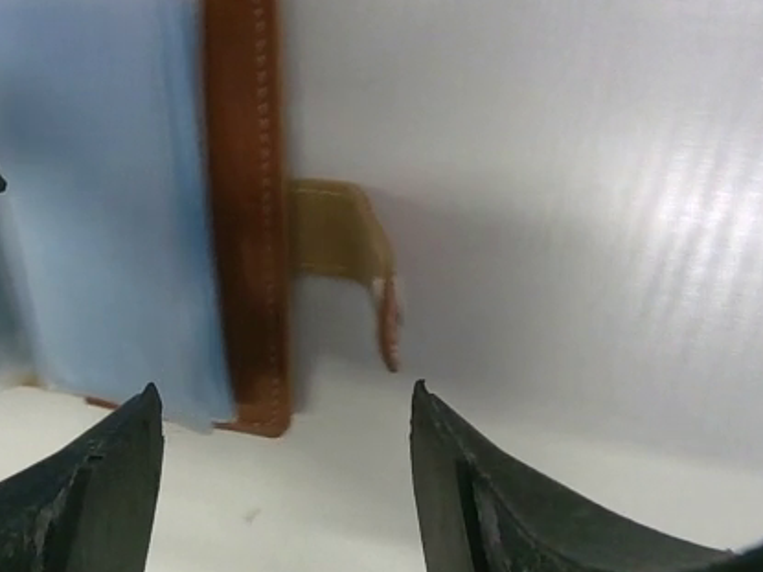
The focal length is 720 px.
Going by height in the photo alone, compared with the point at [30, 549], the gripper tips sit higher.
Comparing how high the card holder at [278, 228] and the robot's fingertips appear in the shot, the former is higher.
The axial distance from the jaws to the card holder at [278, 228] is 34 mm.
